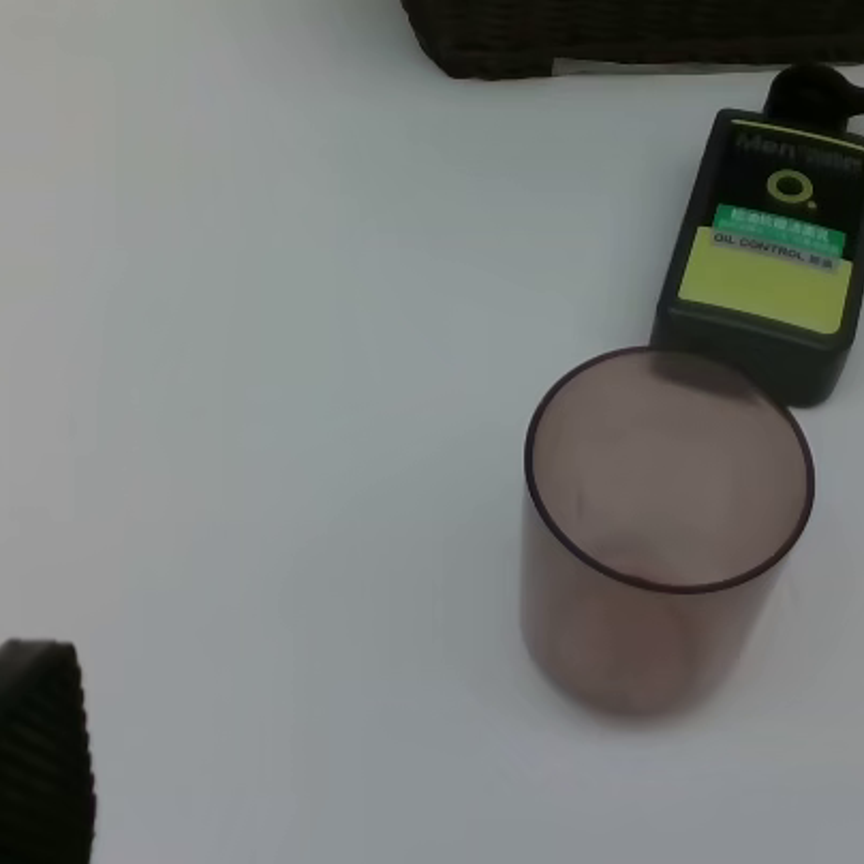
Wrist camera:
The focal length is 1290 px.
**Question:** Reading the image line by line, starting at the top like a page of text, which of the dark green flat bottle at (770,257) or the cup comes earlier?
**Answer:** the dark green flat bottle

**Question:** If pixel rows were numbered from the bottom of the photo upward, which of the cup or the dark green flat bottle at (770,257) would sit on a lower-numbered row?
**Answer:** the cup

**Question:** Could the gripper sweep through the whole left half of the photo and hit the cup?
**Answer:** no

